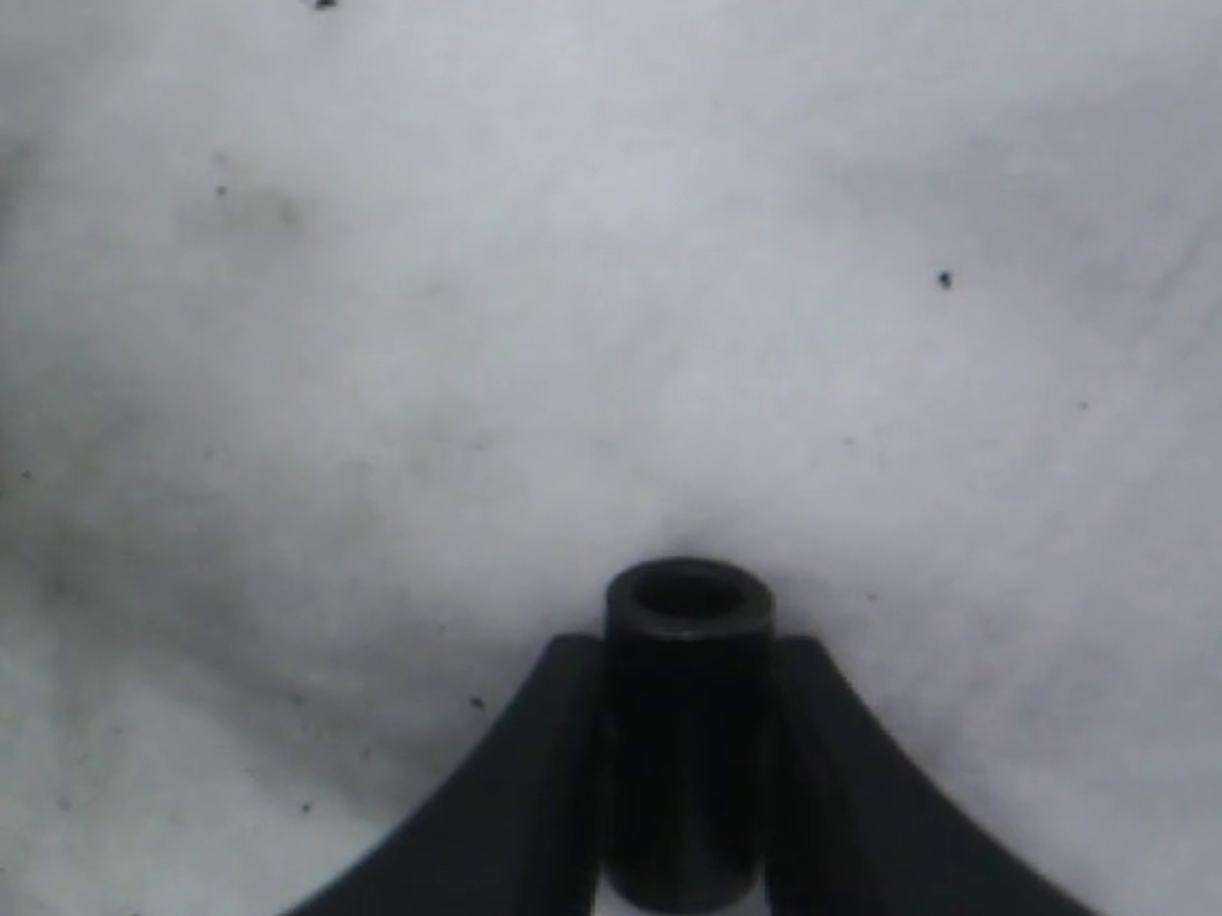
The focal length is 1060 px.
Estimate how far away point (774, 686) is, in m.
0.106
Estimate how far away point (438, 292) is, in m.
0.112
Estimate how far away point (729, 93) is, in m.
0.105
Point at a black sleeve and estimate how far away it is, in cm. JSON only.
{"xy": [684, 748], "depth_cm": 10.2}
